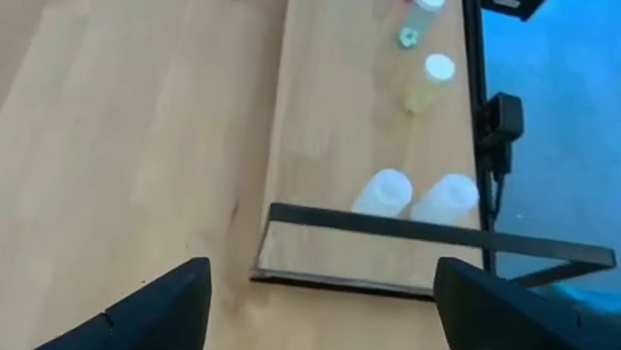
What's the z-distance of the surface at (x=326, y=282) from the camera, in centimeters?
Roughly 36.8 centimeters.
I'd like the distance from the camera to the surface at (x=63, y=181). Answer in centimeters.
The depth is 39.1 centimeters.
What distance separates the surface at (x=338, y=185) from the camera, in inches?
15.7 inches, roughly.
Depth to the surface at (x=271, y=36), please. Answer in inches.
It's about 20.1 inches away.
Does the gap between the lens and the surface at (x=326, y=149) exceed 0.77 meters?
No
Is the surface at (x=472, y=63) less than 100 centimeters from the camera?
Yes
